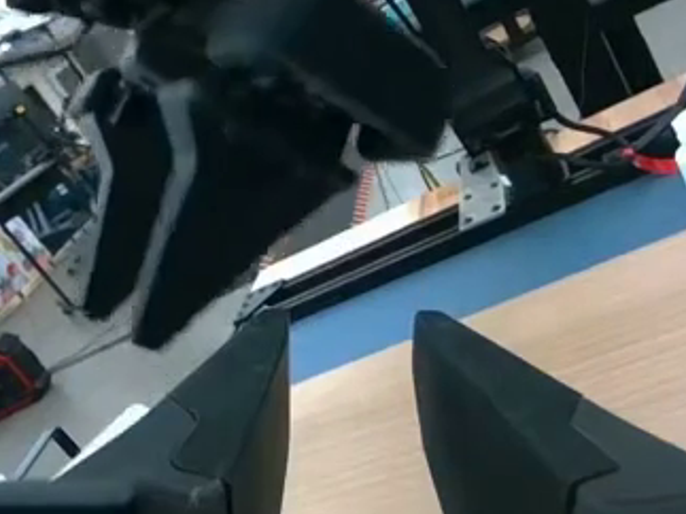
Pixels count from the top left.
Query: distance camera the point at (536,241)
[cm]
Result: 64.8 centimetres
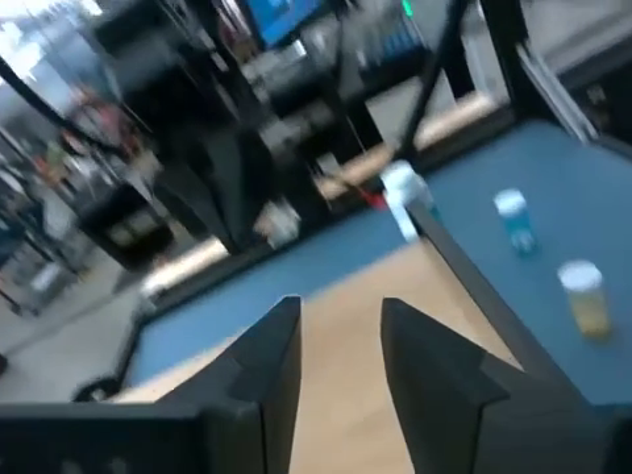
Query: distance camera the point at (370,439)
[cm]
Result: 20.3 centimetres
